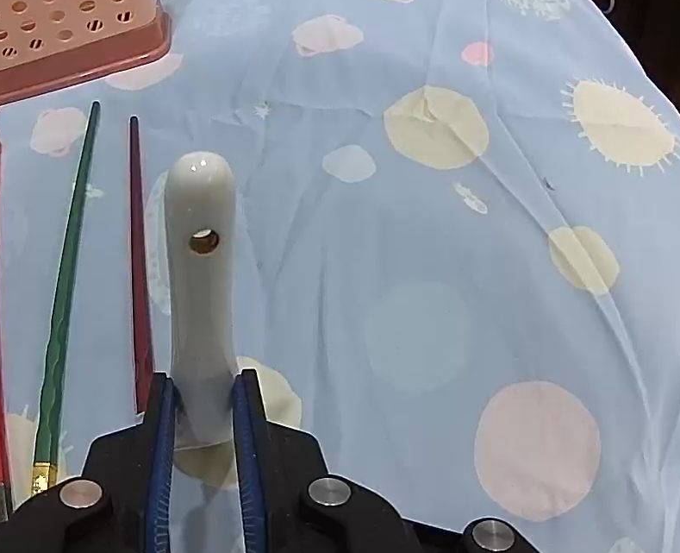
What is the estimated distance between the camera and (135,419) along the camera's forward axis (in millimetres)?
175

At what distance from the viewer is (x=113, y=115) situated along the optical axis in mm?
264

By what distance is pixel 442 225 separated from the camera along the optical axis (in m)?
0.218

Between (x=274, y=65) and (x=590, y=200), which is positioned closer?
(x=590, y=200)

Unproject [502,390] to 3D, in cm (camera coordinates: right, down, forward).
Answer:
(5.9, 4.0, 18.2)

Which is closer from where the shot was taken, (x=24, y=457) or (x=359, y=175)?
(x=24, y=457)

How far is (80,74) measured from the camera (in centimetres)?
28.4

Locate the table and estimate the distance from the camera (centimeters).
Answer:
(504, 215), 22.0 centimeters

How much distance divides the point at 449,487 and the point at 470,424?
2.3cm

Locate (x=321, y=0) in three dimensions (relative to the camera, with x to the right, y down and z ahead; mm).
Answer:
(-4, -178, 317)

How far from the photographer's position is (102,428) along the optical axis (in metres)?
0.173

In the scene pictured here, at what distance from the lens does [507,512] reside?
0.160 m

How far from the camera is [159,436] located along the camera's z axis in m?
0.095

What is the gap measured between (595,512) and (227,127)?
0.233 m

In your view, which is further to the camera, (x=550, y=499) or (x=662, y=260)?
(x=662, y=260)

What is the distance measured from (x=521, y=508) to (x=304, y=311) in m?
0.107

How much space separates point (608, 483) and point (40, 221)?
265mm

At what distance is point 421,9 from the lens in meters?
0.310

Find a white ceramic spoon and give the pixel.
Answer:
[202,275]
